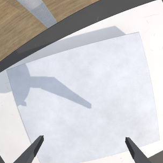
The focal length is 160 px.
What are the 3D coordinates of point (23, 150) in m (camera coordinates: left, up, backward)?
(0.127, -0.150, -0.306)

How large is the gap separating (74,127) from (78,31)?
167 millimetres

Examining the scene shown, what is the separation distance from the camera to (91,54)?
226 mm

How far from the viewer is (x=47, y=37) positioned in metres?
0.28

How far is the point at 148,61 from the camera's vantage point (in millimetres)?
278

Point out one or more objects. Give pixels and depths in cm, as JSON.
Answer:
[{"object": "box", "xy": [87, 100], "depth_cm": 23.3}]

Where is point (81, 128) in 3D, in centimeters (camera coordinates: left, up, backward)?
(-0.1, -7.3, -23.8)

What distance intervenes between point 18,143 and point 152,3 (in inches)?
15.76

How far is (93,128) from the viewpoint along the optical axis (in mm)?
238

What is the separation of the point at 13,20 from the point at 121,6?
1152mm

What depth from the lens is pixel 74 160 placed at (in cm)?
24.5

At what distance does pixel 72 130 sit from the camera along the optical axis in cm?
23.9

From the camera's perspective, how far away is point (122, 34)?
27.4cm

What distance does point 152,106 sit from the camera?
231 millimetres
